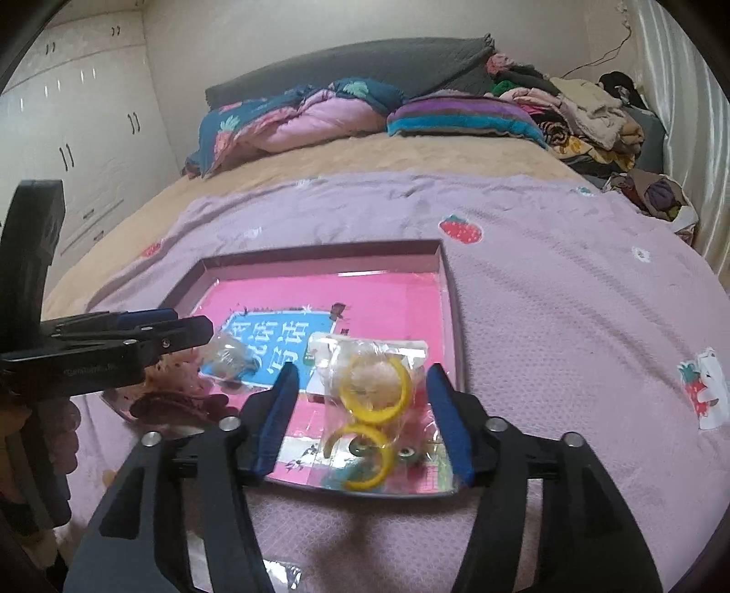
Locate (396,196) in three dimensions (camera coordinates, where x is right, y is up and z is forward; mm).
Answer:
(56, 172, 443)

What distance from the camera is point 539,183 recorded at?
0.446 m

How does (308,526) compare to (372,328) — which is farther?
(372,328)

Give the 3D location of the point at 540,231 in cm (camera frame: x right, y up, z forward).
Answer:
(23.5, 9.1, 30.9)

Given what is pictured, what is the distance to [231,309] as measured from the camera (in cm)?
29.3

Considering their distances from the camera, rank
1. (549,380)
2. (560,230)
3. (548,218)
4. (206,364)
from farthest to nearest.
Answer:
(548,218) > (560,230) > (206,364) > (549,380)

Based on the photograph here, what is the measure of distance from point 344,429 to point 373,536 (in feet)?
0.233

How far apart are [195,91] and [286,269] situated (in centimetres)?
265.8

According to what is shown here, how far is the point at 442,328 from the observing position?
0.228 meters

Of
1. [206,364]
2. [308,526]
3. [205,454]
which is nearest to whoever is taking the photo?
[205,454]

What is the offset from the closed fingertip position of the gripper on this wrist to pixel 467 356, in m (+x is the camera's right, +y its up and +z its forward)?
(0.078, -0.006, 0.069)

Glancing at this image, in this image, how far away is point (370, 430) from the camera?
127 mm

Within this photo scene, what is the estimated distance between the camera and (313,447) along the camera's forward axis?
0.544 ft

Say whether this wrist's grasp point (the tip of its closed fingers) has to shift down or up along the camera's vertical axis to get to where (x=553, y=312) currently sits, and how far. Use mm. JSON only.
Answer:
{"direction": "up", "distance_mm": 25}

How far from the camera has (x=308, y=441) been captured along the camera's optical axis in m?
0.170

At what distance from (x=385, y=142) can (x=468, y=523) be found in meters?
1.033

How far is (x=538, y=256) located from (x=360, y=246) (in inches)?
7.95

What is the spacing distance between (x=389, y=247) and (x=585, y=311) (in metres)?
0.207

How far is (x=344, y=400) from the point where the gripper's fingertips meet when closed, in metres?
0.022

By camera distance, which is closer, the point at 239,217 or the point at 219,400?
the point at 219,400

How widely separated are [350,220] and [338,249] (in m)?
0.120

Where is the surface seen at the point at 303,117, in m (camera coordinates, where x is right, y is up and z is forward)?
(-0.261, 0.802, 1.026)

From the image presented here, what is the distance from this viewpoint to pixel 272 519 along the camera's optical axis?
0.128m

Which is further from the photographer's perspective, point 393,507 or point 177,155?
point 177,155

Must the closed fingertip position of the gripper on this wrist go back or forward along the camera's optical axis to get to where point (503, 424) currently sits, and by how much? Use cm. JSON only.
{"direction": "back", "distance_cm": 5.5}

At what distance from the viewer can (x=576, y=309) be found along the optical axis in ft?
0.669

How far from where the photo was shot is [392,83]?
1428 millimetres
